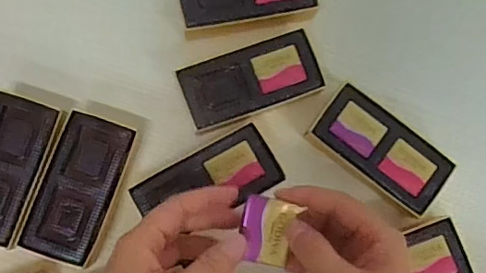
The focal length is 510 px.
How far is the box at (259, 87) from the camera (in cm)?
42.7
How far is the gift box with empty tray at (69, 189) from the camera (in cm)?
41.3
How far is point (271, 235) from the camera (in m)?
0.305
